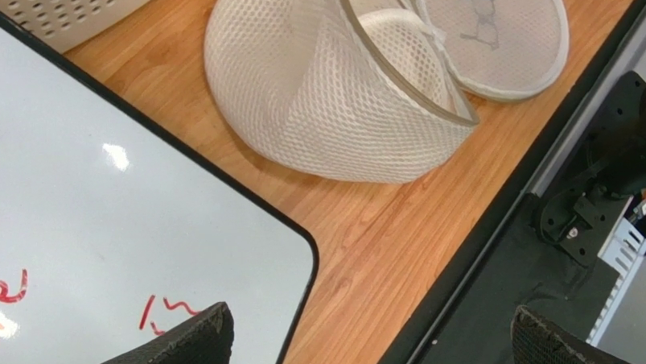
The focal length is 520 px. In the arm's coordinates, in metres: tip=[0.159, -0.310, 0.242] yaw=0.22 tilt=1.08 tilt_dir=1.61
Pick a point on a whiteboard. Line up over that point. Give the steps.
Whiteboard: at (32, 198)
Going straight down, the gripper lands at: (273, 329)
Error right in the image ≈ -0.117 m
Error up in the image ≈ 0.050 m
Image right, in the arm's axes = (cos(yaw), sin(yaw)) = (cos(0.22), sin(0.22)) = (0.976, 0.218)
Image up, in the arm's axes = (-sin(yaw), cos(yaw)) = (-0.218, 0.976)
Move = error right × image right + error up × image up = -0.117 × (0.976, 0.218) + 0.050 × (-0.218, 0.976) = (-0.125, 0.023) m
New position = tip + move = (0.159, -0.310) + (-0.125, 0.023) = (0.034, -0.287) m
Distance to move = √((-0.125)² + 0.023²) = 0.127 m
Lined up before the move (within 0.02 m)? 0.127 ≥ 0.02, so no
